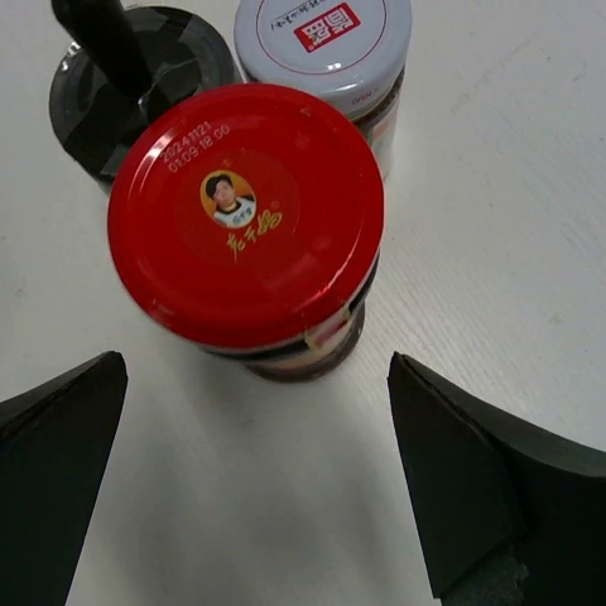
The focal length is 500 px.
Quick sanity check: is the upright red-lidded jar @ (249,215) closer than 2 centimetres to the end effector tips? no
how far to the white-lidded jar @ (323,38) from the fingertips
(Unit: cm) Leave out the unit. 11.1
fingertips—the black-capped shaker distance? (Unit: cm) Leave out the unit. 9.1
